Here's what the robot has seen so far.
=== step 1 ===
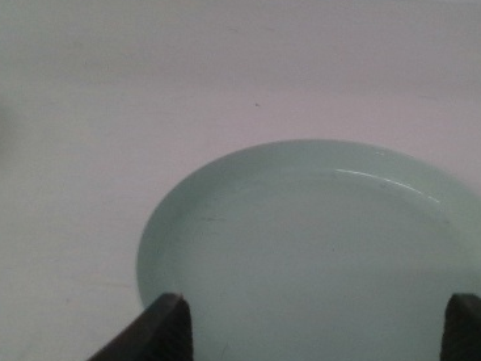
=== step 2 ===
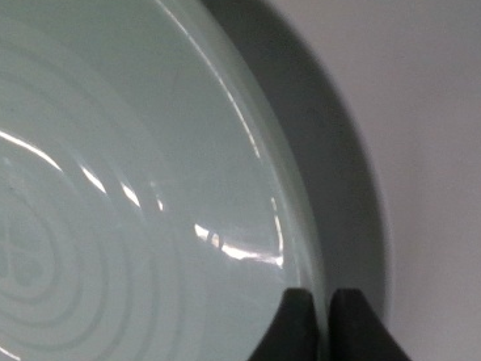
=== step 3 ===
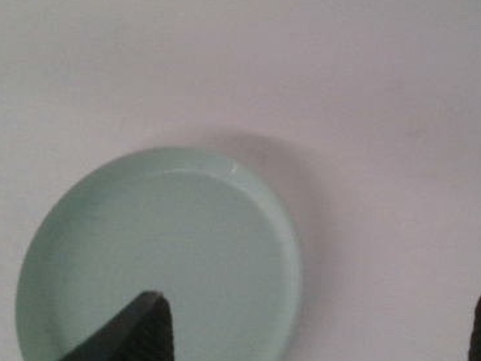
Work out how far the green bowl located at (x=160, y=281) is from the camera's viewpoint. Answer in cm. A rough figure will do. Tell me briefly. Estimated at 42 cm.
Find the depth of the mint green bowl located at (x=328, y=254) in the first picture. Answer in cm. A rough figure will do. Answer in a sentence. It's 31 cm away.
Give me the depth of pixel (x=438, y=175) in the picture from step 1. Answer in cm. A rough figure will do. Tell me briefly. Looks like 34 cm.
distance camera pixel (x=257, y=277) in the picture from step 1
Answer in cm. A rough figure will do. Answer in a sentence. It's 30 cm away.
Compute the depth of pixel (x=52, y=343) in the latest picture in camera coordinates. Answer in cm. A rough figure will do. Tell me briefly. Depth: 41 cm.
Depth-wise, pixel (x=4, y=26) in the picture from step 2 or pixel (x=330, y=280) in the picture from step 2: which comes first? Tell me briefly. Going with pixel (x=4, y=26) in the picture from step 2.
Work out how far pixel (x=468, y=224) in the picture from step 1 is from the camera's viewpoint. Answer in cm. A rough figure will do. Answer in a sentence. It's 32 cm away.
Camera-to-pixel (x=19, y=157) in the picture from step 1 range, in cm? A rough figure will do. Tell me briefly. 38 cm, roughly.
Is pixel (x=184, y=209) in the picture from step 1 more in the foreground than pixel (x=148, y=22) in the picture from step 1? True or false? True.
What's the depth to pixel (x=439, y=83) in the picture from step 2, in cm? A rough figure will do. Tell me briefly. Depth: 16 cm.
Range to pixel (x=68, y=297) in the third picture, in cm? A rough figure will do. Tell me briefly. Estimated at 42 cm.
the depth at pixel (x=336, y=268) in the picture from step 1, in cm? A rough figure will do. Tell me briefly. 30 cm, roughly.
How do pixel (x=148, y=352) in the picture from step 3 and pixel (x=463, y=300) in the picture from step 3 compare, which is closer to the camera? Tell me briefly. Pixel (x=148, y=352) in the picture from step 3, it seems.
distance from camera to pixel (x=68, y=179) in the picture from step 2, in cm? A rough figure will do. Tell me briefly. Looks like 16 cm.
